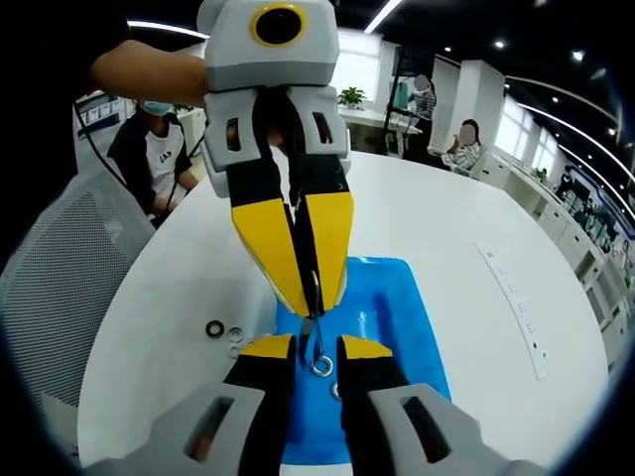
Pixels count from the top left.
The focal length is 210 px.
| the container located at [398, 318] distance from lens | 7 inches |
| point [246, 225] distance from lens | 3 inches |
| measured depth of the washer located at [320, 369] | 6 inches |
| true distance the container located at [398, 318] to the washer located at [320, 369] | 3 inches |
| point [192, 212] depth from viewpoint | 12 inches |
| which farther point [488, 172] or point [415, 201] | point [488, 172] |
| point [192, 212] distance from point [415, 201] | 17 inches |
